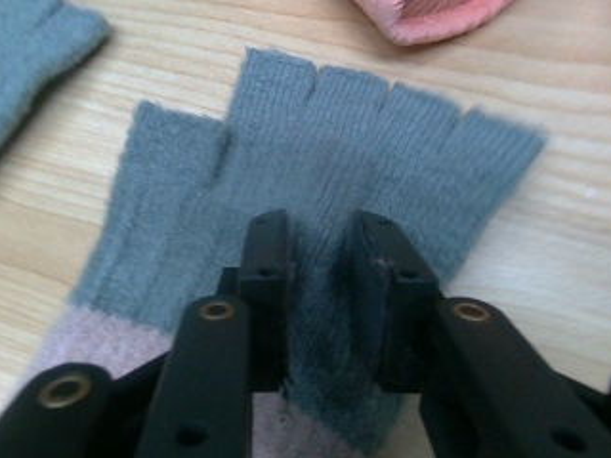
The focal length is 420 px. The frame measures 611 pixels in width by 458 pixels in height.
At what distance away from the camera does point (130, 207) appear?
0.334 ft

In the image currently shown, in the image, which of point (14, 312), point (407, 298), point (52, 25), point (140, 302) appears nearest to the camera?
point (407, 298)

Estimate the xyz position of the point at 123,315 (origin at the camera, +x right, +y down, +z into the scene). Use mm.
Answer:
(-43, 20, 94)

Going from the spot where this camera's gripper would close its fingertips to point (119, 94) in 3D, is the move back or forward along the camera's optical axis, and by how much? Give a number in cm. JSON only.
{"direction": "forward", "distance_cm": 3.6}

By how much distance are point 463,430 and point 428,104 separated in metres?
0.079

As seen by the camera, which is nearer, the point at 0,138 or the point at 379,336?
the point at 379,336

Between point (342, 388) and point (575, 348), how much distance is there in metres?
0.068

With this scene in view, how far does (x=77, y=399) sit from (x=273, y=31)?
14.6cm

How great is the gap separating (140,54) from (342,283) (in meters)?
0.125

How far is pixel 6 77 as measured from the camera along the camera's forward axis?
0.453 feet

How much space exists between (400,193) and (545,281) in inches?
2.07

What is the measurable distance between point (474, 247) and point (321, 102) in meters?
0.060

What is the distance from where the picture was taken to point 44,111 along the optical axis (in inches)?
5.79

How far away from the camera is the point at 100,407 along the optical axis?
50 millimetres

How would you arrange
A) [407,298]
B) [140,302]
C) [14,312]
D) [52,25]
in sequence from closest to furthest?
[407,298] < [140,302] < [14,312] < [52,25]

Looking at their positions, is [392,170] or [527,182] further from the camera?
[527,182]

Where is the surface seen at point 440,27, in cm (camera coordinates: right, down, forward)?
(4.5, -6.8, 14.2)

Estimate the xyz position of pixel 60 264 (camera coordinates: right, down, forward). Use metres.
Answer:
(-0.076, 0.011, 0.124)

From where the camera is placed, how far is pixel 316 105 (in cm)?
11.1

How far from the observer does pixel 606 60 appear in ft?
0.482

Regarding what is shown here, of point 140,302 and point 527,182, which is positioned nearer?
point 140,302

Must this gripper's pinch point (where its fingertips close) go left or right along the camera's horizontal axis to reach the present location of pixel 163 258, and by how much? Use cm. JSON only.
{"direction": "left", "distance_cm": 3.5}

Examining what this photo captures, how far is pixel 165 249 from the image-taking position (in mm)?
98

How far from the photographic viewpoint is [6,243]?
0.127 meters

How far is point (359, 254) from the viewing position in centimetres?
8.6

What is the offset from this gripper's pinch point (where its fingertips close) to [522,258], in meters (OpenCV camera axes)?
(0.060, 0.002, 0.008)

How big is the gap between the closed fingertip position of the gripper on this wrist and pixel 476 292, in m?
0.047
